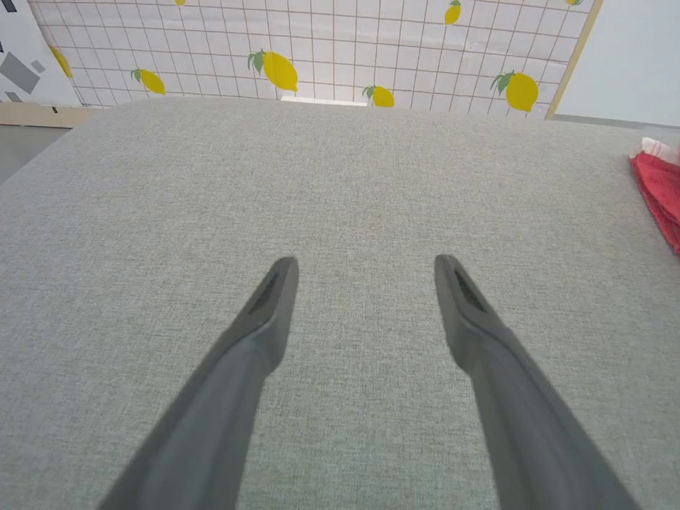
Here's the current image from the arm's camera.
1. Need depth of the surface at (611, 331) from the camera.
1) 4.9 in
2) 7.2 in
2
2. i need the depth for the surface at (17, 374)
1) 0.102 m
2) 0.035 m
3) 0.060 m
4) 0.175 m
4
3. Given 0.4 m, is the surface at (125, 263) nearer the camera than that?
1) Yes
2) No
1
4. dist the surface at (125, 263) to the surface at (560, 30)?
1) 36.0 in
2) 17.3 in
1
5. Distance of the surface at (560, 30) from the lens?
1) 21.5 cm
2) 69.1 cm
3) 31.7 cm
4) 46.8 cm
2
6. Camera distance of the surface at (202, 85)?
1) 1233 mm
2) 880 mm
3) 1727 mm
2
